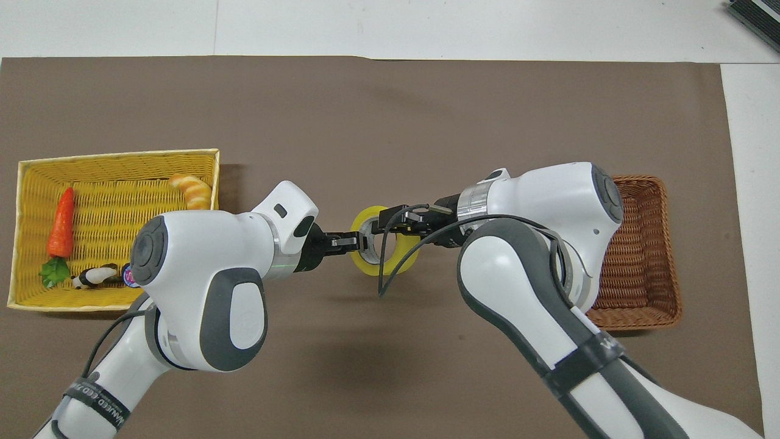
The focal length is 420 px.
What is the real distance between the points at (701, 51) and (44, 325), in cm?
151.5
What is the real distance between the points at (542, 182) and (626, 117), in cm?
59.9
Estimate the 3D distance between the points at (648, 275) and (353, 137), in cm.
67.4
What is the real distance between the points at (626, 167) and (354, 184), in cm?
58.5
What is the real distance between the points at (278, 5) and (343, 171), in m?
0.419
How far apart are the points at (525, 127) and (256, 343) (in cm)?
72.5
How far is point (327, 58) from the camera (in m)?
0.928
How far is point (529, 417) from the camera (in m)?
0.827
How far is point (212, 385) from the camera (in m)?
0.825
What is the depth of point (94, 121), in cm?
90.2
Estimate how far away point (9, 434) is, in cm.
79.6
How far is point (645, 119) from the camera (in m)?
0.925
